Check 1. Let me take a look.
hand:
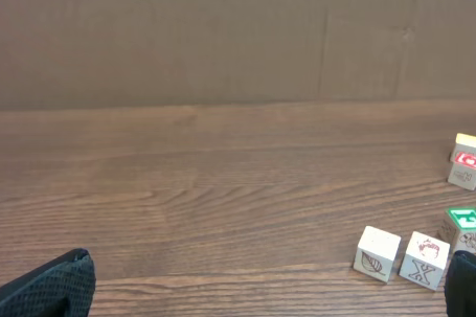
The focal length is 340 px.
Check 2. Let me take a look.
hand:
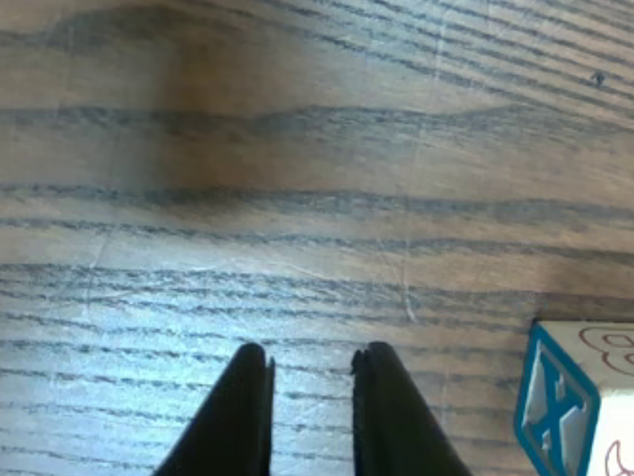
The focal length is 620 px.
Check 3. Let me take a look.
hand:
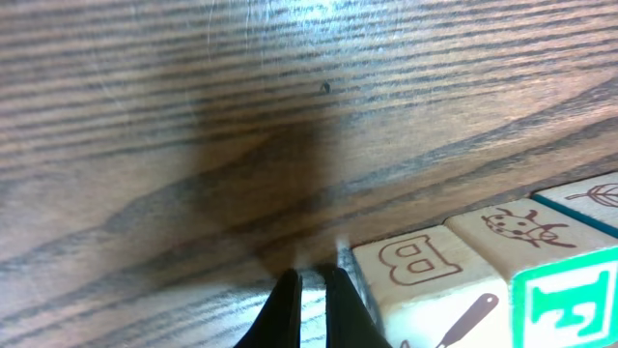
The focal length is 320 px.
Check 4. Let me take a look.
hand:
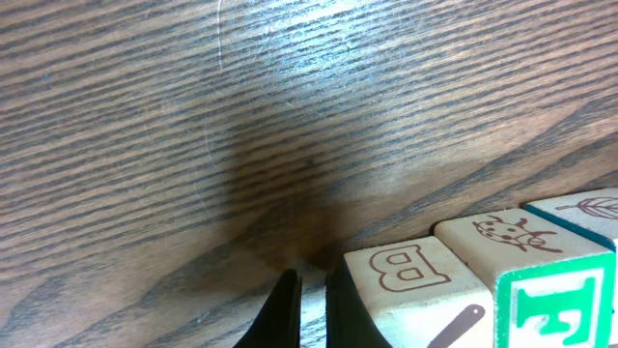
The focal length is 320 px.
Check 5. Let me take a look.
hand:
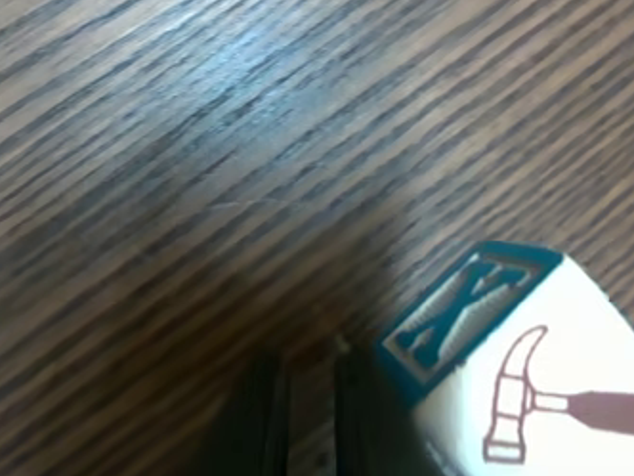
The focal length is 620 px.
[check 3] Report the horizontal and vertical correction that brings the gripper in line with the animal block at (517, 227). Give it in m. right 0.058, up 0.022
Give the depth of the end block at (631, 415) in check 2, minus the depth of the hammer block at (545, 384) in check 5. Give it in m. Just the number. 0.034
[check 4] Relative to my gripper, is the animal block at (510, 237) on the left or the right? right
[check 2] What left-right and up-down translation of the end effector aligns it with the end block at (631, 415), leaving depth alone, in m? right 0.060, down 0.019
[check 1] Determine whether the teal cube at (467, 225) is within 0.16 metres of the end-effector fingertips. No.
